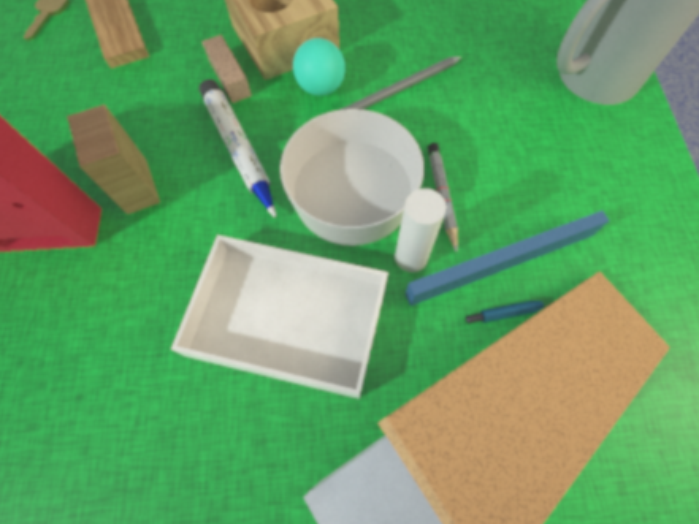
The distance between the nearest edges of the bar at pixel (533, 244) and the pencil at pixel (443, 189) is 0.015m.
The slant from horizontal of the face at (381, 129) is 82 deg.
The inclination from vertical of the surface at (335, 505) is 90 deg.
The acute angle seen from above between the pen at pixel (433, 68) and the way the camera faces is 61 deg.
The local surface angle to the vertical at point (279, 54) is 0 deg.
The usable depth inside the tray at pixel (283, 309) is 0.018m.
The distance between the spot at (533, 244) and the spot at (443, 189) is 0.074m.
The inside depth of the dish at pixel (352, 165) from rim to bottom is 0.029m.
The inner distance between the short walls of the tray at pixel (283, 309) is 0.108m.
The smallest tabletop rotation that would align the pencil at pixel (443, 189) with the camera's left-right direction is 84 deg.
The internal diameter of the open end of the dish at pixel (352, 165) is 0.092m.
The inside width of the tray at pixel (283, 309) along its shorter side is 0.072m.
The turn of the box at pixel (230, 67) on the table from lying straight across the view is 63 deg.
